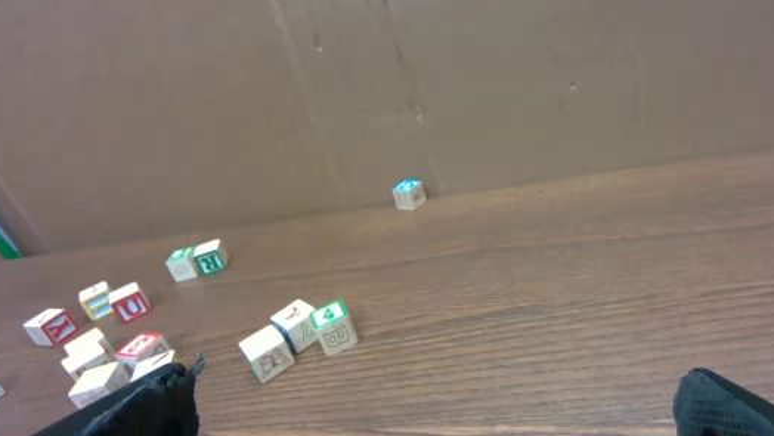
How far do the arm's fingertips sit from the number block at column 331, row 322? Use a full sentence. From the end effector fingertips to the number block at column 331, row 322 it is 32.0 cm.
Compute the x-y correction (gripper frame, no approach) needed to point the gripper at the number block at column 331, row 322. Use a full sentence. The in-plane displacement from the gripper axis to the number block at column 331, row 322 amounts to 9.8 cm to the left and 17.4 cm down.
